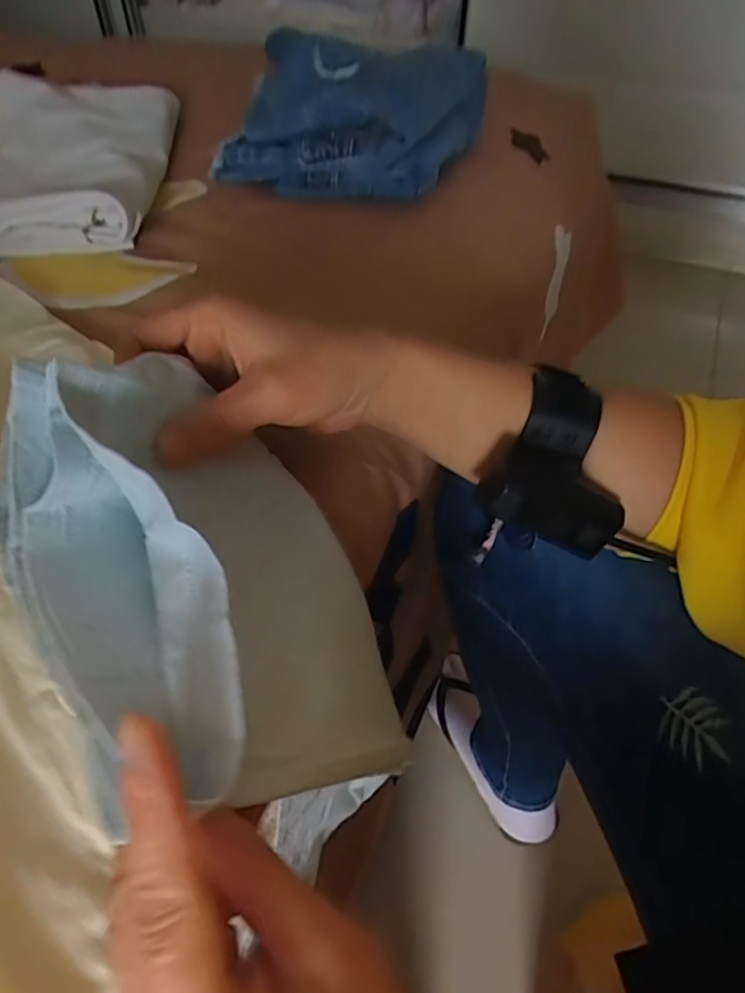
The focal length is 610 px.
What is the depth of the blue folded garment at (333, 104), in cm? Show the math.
Edges: (247, 109), (478, 133)
Actual span ≈ 20.3 cm
Apparent span = sqrt((478 - 247)^2 + (133 - 109)^2) = 232 px
Distance from the camera = focal length * actual span / apparent span = 610 * 20.3 / 232 = 53.4 cm
